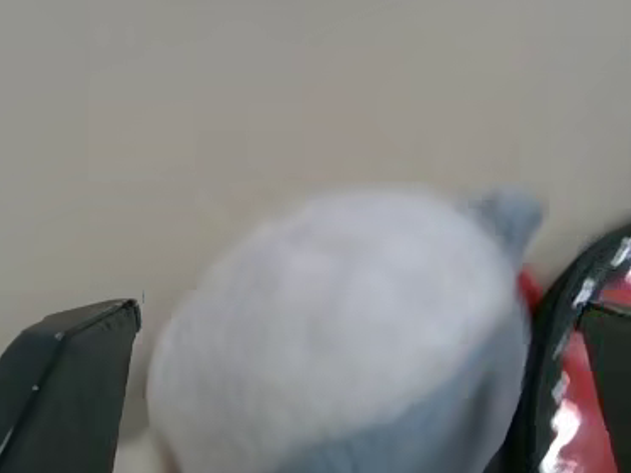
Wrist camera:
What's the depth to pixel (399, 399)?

10.7 centimetres

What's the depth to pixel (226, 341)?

11.8 centimetres

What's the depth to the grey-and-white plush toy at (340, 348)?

10.9 centimetres

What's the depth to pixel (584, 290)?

18.2 centimetres

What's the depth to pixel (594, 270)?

18.7 centimetres

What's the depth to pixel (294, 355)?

11.0 centimetres

